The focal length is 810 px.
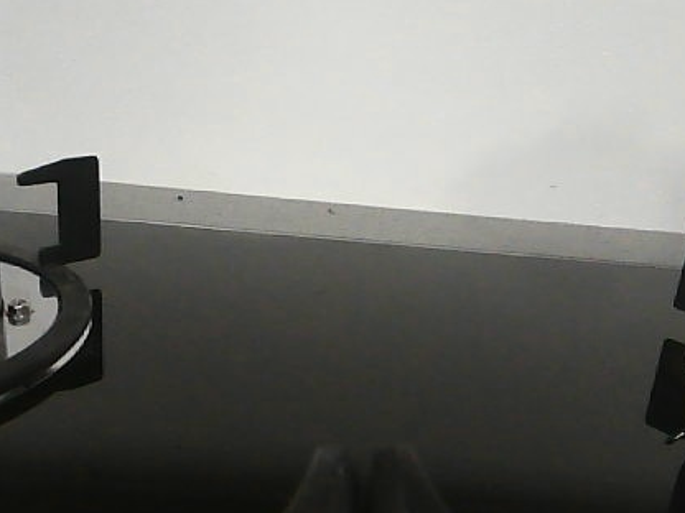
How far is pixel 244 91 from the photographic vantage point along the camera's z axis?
21.39 inches

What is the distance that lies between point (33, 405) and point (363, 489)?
0.22 metres

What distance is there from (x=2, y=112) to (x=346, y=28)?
0.23 meters

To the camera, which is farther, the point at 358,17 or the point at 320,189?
the point at 320,189

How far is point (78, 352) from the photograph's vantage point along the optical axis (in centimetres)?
33.2

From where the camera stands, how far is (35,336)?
0.32 metres

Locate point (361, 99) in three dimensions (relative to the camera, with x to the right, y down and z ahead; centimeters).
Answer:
(1.3, -10.5, 54.5)

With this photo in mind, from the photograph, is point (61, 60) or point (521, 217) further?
point (521, 217)

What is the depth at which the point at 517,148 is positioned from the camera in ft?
1.83

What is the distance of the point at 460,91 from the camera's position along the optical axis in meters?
0.54

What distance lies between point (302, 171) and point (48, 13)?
7.36 inches

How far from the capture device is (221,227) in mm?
499

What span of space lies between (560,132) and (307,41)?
0.18 metres

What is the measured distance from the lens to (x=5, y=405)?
291 mm

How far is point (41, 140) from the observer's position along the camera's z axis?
555 mm

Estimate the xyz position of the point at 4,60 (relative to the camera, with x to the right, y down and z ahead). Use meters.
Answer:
(-0.217, -0.126, 0.536)

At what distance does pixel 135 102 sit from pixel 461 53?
217 mm

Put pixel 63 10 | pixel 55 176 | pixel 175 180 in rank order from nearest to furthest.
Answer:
pixel 55 176
pixel 63 10
pixel 175 180

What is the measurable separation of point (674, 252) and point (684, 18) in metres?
0.15

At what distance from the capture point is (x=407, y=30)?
0.53m

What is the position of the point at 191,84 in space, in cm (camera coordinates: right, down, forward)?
(-9.9, -11.3, 54.2)

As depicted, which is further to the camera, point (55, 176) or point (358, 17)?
point (358, 17)

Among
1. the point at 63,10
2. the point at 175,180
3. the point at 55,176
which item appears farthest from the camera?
the point at 175,180
